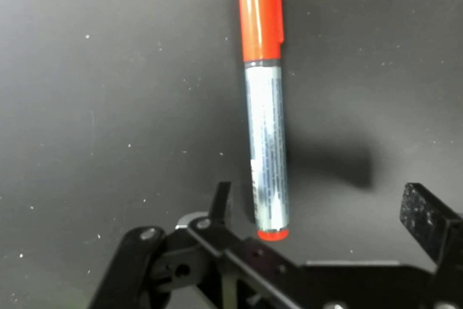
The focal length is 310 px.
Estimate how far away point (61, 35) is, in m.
0.156
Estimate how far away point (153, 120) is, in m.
0.169
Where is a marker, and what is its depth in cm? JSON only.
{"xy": [265, 129], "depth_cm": 16.1}
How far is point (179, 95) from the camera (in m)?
0.167
